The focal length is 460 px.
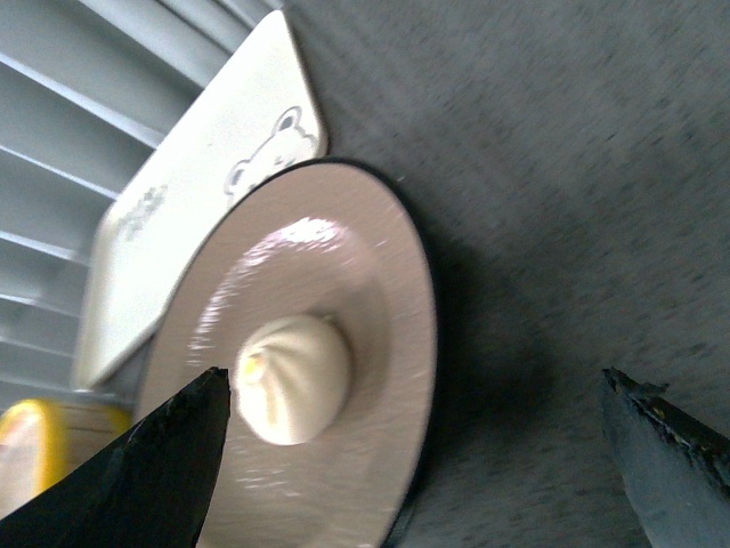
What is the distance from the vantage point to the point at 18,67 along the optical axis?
0.481 m

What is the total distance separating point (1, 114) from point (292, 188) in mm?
516

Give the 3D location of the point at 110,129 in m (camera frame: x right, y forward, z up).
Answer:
(-0.348, 0.613, 0.204)

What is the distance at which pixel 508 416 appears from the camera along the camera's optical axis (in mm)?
176

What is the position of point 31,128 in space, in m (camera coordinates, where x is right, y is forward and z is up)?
(-0.418, 0.563, 0.189)

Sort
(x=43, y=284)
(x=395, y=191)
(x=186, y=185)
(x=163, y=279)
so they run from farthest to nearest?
(x=43, y=284) → (x=186, y=185) → (x=163, y=279) → (x=395, y=191)

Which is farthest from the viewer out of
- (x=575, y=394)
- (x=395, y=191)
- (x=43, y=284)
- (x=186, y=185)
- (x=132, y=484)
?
(x=43, y=284)

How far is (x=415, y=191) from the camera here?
0.833 feet

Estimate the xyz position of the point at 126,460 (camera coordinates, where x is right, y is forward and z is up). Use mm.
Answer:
(-36, 68, -27)

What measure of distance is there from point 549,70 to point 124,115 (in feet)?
1.678

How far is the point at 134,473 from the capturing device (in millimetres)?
66

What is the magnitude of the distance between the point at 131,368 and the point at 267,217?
25.0 cm

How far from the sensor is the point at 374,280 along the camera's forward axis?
0.208 metres

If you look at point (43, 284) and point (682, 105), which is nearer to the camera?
point (682, 105)

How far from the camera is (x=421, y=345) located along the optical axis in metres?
0.160

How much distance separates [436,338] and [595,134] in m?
0.118

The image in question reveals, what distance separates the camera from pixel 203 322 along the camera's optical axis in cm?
28.8

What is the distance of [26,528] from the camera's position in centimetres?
5.7

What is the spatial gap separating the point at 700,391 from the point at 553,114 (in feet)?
0.438

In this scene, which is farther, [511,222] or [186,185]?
[186,185]

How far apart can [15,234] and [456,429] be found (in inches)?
29.52

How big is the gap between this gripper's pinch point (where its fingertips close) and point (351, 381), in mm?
117

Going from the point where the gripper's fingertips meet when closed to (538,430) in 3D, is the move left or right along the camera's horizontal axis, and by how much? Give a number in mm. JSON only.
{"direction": "right", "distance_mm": 56}

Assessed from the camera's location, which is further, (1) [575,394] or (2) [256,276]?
(2) [256,276]

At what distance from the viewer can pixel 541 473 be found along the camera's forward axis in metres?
0.161

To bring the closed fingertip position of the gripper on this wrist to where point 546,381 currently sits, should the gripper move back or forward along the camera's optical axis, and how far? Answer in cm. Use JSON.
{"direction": "forward", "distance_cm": 7.0}

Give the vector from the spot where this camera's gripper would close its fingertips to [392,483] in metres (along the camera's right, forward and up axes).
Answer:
(0.001, 0.048, -0.044)
